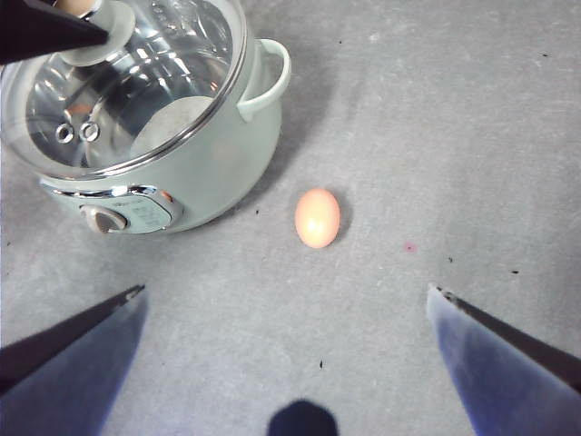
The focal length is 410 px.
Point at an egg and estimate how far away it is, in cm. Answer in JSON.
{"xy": [317, 219], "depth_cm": 37.1}
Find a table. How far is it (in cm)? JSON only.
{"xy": [472, 136], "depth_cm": 40.9}
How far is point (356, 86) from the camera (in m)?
0.463
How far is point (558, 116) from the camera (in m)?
0.399
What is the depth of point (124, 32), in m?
0.333
